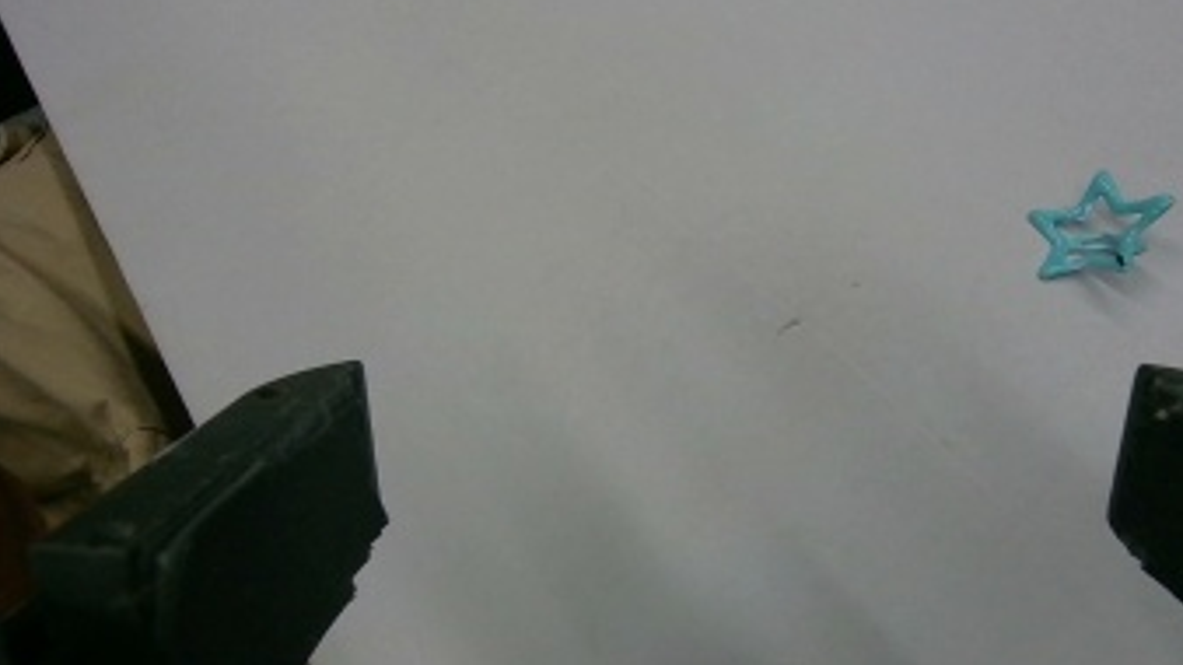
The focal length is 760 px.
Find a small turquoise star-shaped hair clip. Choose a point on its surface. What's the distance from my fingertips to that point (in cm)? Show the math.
Where the fingertips would meet: pixel (738, 386), depth ≈ 11.2 cm
Small turquoise star-shaped hair clip: pixel (1104, 250), depth ≈ 17.1 cm
Ahead = object depth - fingertip depth = 17.1 - 11.2 = 5.9 cm
Right of the fingertips ≈ 8.7 cm
Down from the fingertips ≈ -2.7 cm
Distance = √(ahead² + right² + down²) = √(5.9² + 8.7² + (-2.7)²) = 10.9 cm
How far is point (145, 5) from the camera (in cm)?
28.0
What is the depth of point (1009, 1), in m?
0.22
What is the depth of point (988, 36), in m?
0.22
